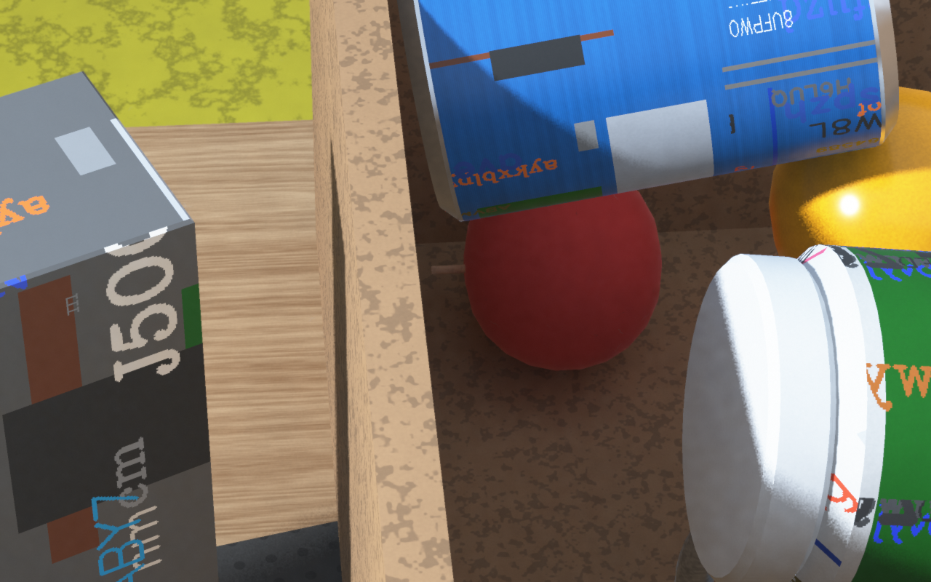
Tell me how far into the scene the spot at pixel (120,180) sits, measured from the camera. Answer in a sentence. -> The camera sees the spot at pixel (120,180) at a depth of 60.2 cm.
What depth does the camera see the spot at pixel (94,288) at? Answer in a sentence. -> Along the camera's viewing axis, the spot at pixel (94,288) is 59.1 cm out.
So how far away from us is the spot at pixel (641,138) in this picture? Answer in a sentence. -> The depth of the spot at pixel (641,138) is 63.4 cm.
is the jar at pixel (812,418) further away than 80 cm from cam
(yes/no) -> No
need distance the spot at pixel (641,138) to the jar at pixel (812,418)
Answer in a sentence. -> The spot at pixel (641,138) and the jar at pixel (812,418) sit about 8.7 cm from each other.
